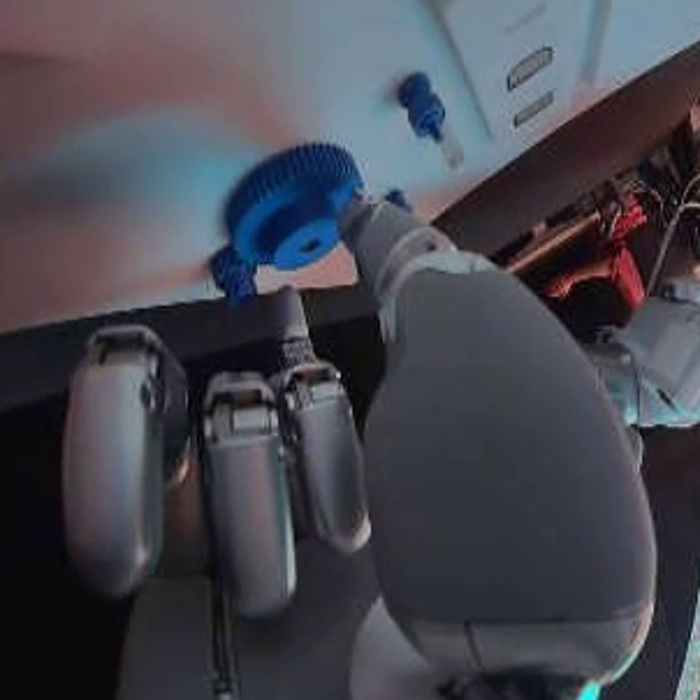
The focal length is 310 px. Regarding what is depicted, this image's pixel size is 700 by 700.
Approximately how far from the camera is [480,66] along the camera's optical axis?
91 mm

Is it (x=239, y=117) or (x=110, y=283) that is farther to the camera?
(x=110, y=283)

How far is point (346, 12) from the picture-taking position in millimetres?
64

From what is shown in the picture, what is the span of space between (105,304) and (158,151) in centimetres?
8.3

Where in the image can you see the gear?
[290,205]

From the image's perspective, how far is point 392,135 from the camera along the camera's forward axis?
0.125m

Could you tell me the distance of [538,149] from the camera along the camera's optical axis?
20.3 centimetres

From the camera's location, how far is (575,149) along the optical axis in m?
0.228

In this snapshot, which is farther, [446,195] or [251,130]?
[446,195]

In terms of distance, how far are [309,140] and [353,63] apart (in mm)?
30

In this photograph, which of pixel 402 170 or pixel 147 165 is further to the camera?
pixel 402 170

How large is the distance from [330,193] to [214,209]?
0.047 m

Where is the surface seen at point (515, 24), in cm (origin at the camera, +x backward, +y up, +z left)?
(-7.4, 9.0, -5.5)

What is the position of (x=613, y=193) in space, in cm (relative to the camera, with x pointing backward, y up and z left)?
(-89.6, 50.1, -103.6)

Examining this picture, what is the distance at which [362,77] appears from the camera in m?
0.089

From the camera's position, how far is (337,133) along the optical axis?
0.110 metres

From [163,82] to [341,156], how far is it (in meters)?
0.073

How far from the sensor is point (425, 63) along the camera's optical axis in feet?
0.301
